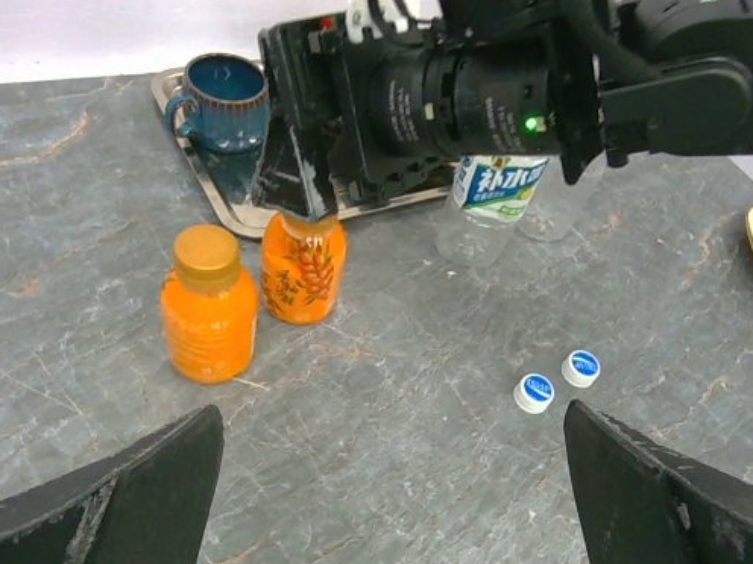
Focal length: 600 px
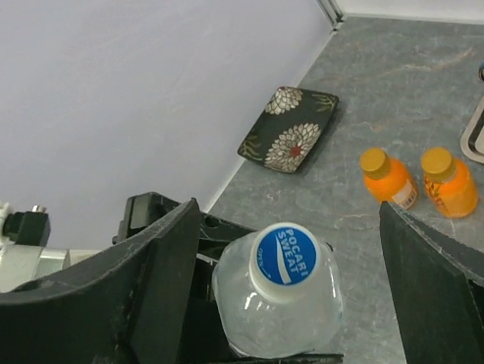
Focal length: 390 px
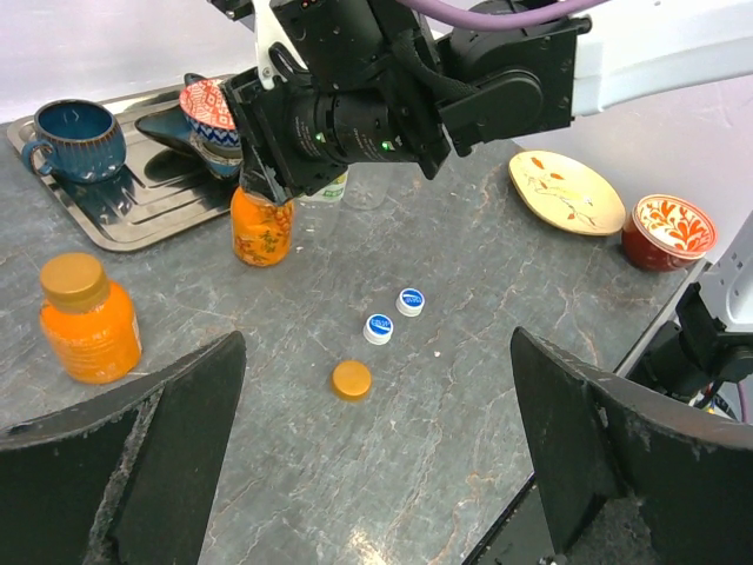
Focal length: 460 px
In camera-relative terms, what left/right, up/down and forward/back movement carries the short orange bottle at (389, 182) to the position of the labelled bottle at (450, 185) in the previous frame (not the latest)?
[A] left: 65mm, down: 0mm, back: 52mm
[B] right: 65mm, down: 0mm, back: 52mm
B
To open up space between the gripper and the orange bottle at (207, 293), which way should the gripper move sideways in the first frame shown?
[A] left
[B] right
B
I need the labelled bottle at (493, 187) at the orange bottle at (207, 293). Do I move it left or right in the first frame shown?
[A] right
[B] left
B
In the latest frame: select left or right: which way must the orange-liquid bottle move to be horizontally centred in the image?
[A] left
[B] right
B
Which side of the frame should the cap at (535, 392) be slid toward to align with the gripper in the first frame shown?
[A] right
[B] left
B
